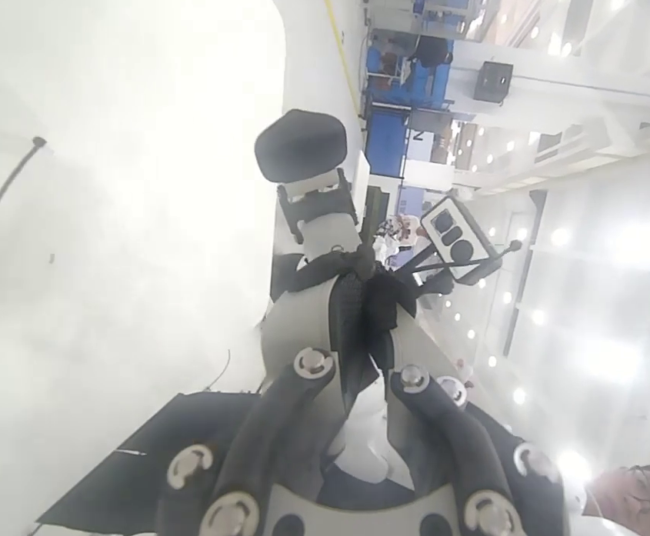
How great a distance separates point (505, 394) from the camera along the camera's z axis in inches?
235.52

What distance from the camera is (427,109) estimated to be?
5.54 meters

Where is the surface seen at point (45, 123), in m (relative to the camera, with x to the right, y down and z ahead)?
(-0.194, -0.101, 0.282)

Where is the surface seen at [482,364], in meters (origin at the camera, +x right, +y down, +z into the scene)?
(3.330, 2.029, 6.644)

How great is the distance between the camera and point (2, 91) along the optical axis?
25.5 cm

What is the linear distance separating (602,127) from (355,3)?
397.5 centimetres

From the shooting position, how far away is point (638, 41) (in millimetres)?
4309

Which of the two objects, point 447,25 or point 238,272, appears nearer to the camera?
point 238,272

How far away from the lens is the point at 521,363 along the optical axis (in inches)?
231.98

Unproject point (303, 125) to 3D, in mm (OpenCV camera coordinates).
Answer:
(-9, -76, 195)

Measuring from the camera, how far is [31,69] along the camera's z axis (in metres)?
0.27

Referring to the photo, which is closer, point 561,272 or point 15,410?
point 15,410

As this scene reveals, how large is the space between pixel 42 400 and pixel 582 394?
6.23m

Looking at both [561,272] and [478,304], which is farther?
[478,304]

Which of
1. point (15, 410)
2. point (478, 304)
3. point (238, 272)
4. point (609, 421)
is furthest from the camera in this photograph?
point (478, 304)

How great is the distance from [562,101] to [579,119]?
1.345 feet

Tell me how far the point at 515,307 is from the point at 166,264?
711.5 cm

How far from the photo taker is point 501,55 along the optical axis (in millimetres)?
5053

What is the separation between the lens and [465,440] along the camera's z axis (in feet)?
0.23

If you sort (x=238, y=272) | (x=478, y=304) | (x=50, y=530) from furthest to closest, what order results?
1. (x=478, y=304)
2. (x=238, y=272)
3. (x=50, y=530)

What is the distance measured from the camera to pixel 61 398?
1.031 ft

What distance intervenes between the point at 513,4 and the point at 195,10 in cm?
687.8

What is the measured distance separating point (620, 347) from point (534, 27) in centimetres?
507.5
